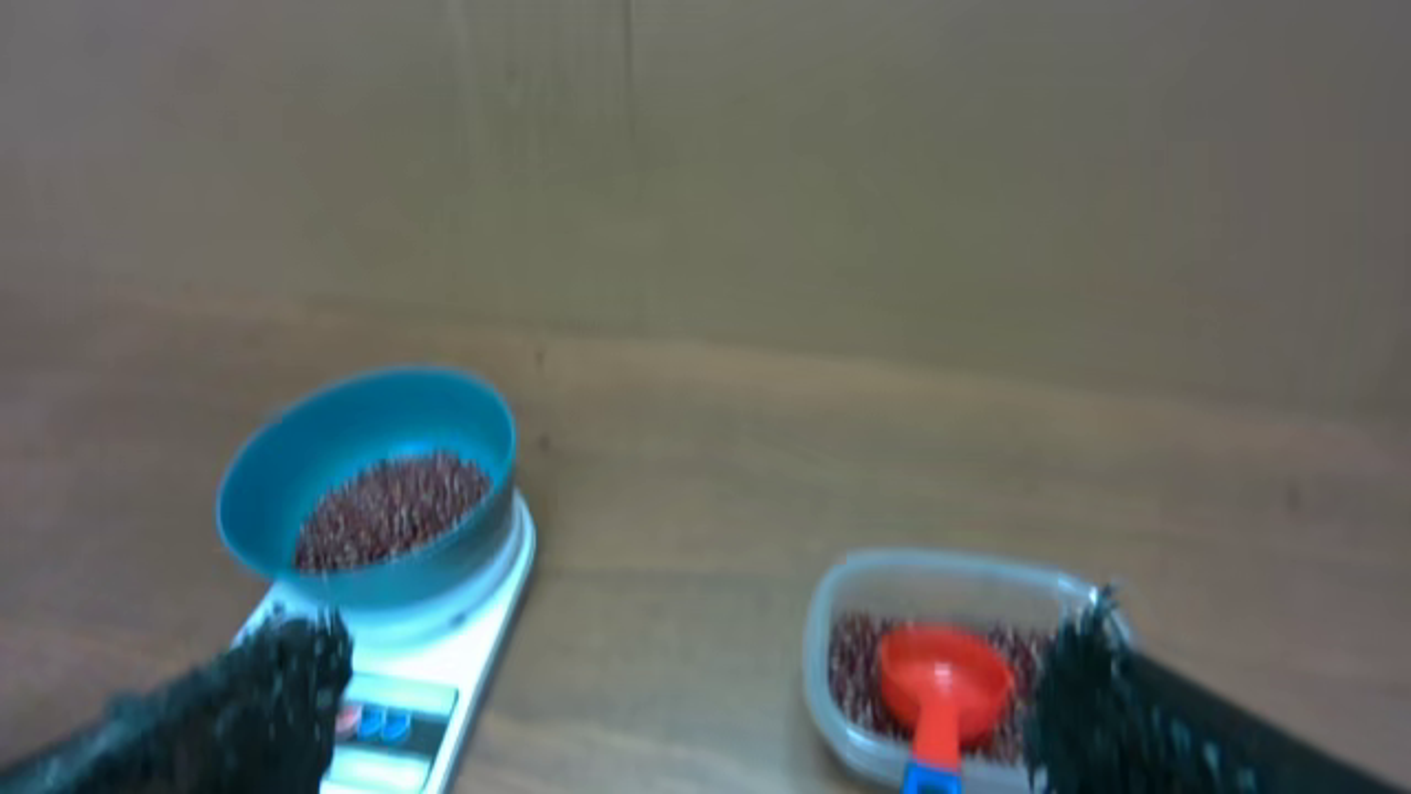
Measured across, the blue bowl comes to 17 cm.
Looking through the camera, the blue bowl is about 49 cm away.
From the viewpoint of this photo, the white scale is 41 cm away.
